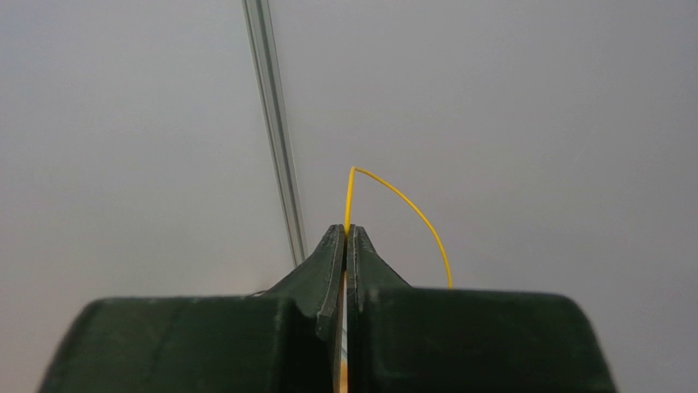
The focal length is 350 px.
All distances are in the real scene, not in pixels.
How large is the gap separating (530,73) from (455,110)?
0.078 meters

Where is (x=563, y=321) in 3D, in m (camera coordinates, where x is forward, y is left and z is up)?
(0.033, -0.021, -0.012)

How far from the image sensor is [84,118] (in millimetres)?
467

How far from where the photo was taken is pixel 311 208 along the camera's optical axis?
680 mm

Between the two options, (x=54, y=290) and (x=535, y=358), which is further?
(x=54, y=290)

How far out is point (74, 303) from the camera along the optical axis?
22.05 inches

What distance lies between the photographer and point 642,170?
253 millimetres

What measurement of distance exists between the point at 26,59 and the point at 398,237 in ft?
1.652

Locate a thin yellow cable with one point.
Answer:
(349,198)

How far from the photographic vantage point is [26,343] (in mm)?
541

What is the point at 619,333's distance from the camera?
297 millimetres

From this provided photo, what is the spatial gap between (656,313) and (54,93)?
2.192 feet

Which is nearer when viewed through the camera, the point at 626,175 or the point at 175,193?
the point at 626,175

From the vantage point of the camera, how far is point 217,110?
1.874 feet

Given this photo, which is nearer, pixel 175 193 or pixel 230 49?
pixel 230 49

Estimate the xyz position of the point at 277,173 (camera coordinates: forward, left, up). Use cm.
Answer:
(69.0, 13.2, 4.3)

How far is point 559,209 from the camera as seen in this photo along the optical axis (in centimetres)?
30.3

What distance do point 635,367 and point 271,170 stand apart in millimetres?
584
